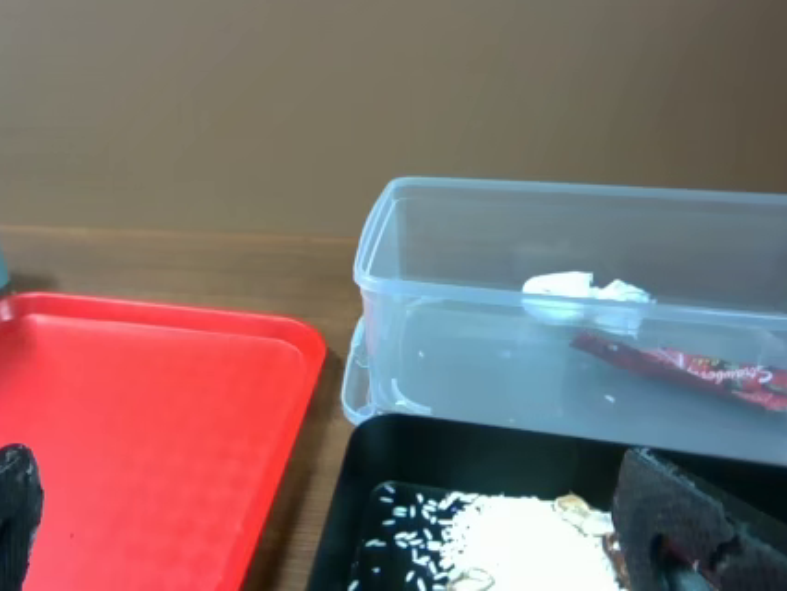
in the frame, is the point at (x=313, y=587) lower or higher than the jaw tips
Lower
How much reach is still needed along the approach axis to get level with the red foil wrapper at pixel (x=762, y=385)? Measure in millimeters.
About 184 millimeters
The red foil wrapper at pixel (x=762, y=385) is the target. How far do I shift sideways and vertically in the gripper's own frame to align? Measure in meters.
0.226 meters right and 0.118 meters down
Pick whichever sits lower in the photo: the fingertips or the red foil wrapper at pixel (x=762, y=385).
The fingertips
